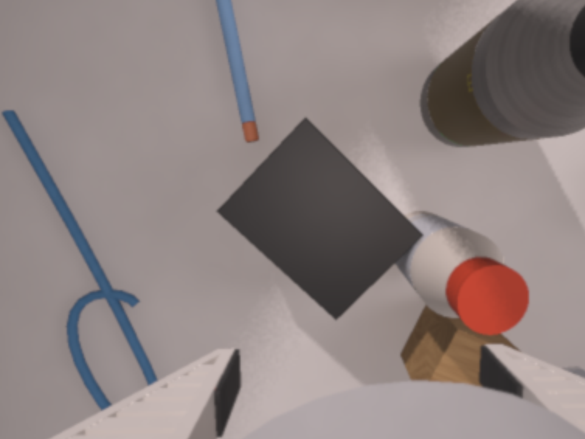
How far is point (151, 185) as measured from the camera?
0.239 m

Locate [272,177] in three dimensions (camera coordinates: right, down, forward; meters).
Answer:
(-0.010, -0.022, 0.174)

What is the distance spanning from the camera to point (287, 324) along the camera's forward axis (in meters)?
0.248

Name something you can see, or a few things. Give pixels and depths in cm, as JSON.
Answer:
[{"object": "bottle", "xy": [463, 275], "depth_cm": 13.3}, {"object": "box", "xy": [320, 219], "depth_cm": 17.5}, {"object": "pen", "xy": [233, 45], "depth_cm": 21.0}, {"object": "cube", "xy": [446, 349], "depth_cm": 19.1}]

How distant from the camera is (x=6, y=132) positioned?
0.240 meters

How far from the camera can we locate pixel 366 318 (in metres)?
0.243

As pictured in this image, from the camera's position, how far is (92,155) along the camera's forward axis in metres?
0.238

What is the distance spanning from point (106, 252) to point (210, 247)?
7.2cm

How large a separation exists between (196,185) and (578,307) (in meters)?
0.291

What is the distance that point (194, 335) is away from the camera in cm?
25.5

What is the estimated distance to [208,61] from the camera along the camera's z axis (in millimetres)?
222

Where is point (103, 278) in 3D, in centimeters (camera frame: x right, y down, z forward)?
(-12.9, 4.0, 24.7)

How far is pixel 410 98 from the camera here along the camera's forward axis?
215 mm
